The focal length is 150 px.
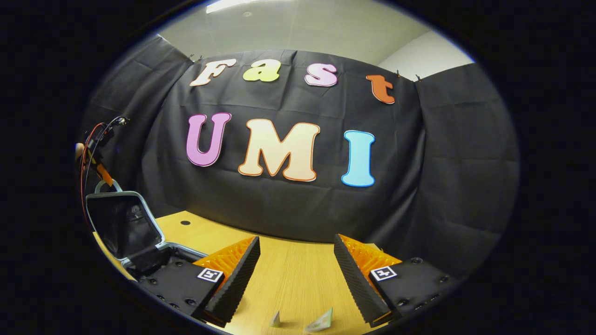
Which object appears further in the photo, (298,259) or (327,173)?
(327,173)

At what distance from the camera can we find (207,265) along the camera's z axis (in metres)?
0.075

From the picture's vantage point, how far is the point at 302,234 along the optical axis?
0.682 metres

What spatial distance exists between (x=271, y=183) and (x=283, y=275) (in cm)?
45.7

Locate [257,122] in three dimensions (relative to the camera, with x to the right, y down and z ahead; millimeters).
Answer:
(-206, -281, 692)

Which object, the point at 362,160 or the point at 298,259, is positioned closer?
the point at 298,259

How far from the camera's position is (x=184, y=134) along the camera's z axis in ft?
2.199

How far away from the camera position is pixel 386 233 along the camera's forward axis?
0.706 m

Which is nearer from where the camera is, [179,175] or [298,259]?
[298,259]

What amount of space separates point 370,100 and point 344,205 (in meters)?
0.707

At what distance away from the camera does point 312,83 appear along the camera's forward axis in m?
0.723

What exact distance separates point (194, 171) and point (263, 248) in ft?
1.862

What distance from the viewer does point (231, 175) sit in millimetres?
678

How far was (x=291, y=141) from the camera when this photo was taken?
700 millimetres

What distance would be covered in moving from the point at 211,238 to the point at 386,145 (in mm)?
1036

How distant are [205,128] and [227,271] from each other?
83.5 cm

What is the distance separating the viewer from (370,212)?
684 mm

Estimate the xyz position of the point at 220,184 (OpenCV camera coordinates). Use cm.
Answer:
(-39.0, 7.2, 67.5)

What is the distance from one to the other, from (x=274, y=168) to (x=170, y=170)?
0.680 m

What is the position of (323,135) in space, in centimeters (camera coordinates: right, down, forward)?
(12.7, -20.3, 71.1)

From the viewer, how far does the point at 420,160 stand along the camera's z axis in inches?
27.57
